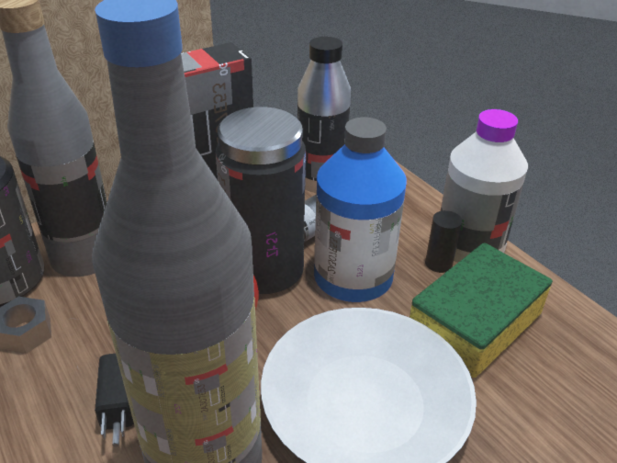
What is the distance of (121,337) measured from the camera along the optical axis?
307 millimetres

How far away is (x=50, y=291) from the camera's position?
543 millimetres

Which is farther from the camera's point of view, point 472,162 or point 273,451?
point 472,162

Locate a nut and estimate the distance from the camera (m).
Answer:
[18, 316], 0.509 m

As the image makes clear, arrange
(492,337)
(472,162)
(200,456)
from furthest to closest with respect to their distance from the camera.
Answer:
(472,162), (492,337), (200,456)

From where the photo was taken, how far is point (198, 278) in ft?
0.922

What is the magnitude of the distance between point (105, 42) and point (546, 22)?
276.6 cm

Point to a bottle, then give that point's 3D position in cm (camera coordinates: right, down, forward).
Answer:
(322,106), at (1.3, -11.6, 59.7)

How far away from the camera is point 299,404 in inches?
17.80

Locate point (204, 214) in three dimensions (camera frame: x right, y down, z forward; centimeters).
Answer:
(-4.5, -0.7, 27.8)

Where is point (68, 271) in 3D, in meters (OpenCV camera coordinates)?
(-0.209, 0.035, 0.554)

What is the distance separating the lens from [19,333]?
1.574 feet

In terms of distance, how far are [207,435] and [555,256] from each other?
53.30 inches

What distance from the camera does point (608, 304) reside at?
1423 mm

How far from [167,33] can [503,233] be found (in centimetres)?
40.3

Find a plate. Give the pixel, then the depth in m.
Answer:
(367,389), 0.467 m

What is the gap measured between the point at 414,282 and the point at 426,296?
0.221 ft

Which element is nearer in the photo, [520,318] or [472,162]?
[520,318]

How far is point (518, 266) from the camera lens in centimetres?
52.2

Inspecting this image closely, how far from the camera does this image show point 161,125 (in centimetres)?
25.2
